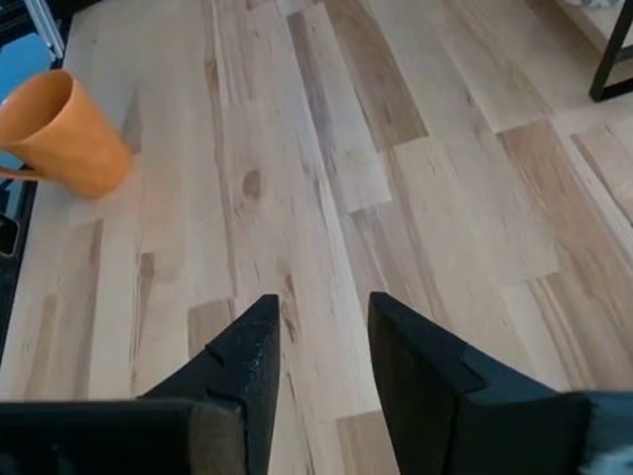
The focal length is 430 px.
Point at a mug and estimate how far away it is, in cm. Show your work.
Position in the image: (53, 129)
Edge pixels: (52, 179), (76, 80)
Span in pixels = √((76 − 52)² + (179 − 80)²) = 102 px
Actual span ≈ 9.2 cm
Distance = focal length × actual span ÷ span in pixels = 430 × 9.2 ÷ 102 = 38.8 cm
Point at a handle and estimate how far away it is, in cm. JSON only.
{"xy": [29, 176], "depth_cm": 41.7}
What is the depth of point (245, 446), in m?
0.06
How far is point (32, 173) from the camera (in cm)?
41.5
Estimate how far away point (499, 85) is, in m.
0.35
